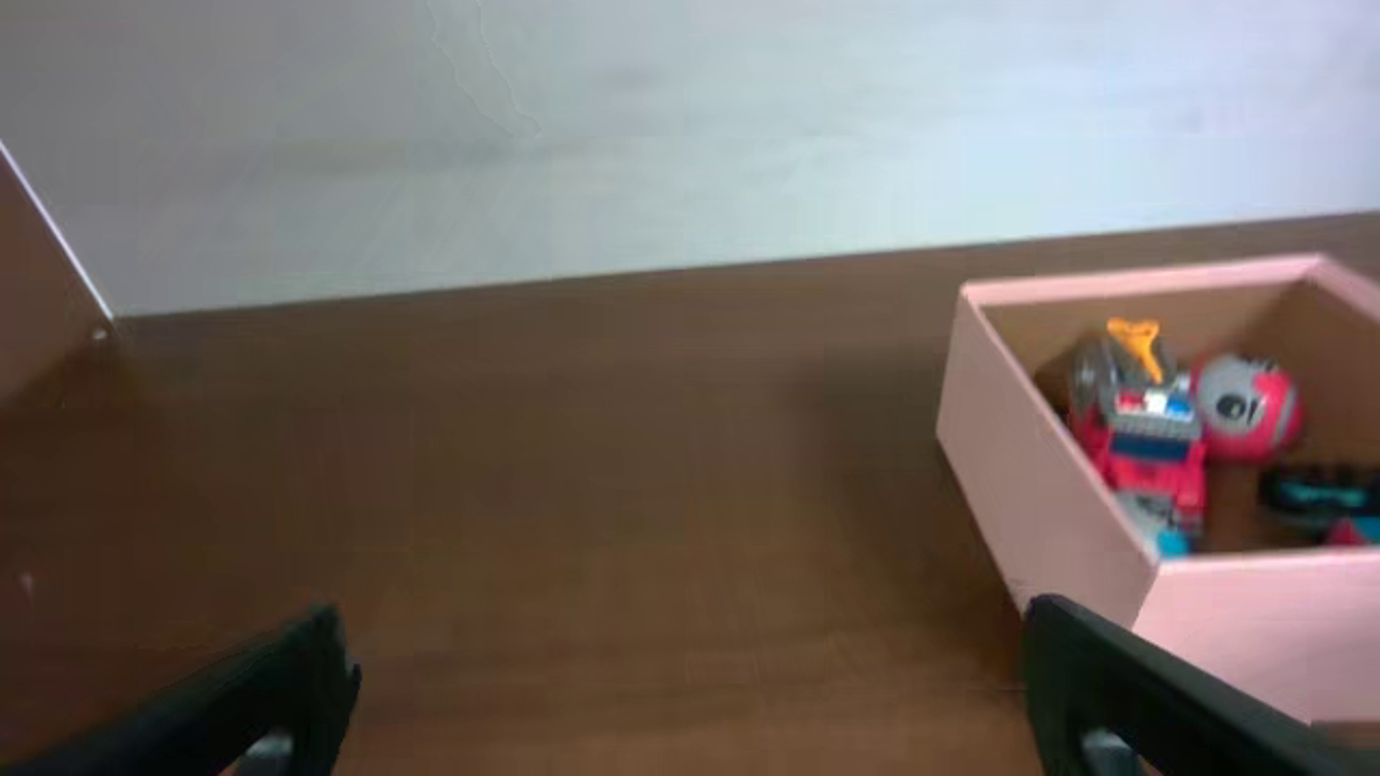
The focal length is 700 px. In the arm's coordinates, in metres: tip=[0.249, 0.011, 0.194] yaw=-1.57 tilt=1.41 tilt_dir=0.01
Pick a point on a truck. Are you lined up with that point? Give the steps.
Truck: pixel (1139, 432)
Spot straight below the gripper: below the image
Error right in the image ~ 0.197 m
Error up in the image ~ 0.191 m
Image right, in the arm's axes = (cos(yaw), sin(yaw)) = (cos(-1.57), sin(-1.57)) = (0.001, -1.000)
Image up, in the arm's axes = (-sin(yaw), cos(yaw)) = (1.000, 0.001)
Move = error right * image right + error up * image up = 0.197 * (0.001, -1.000) + 0.191 * (1.000, 0.001) = (0.191, -0.197) m
Target = tip + move = (0.249, 0.011) + (0.191, -0.197) = (0.440, -0.186) m
Distance to move = sqrt(0.191**2 + (-0.197)**2) = 0.274 m
Lined up (within 0.02 m)? 0.274 >= 0.02, so no
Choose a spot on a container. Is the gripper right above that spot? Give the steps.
Container: pixel (1036, 486)
Spot straight below the gripper: below the image
Error right in the image ~ 0.137 m
Error up in the image ~ 0.160 m
Image right, in the arm's axes = (cos(yaw), sin(yaw)) = (cos(-1.57), sin(-1.57)) = (0.001, -1.000)
Image up, in the arm's axes = (-sin(yaw), cos(yaw)) = (1.000, 0.001)
Move = error right * image right + error up * image up = 0.137 * (0.001, -1.000) + 0.160 * (1.000, 0.001) = (0.160, -0.137) m
Target = tip + move = (0.249, 0.011) + (0.160, -0.137) = (0.409, -0.126) m
Distance to move = sqrt(0.160**2 + (-0.137)**2) = 0.211 m
Lined up (within 0.02 m)? 0.211 >= 0.02, so no
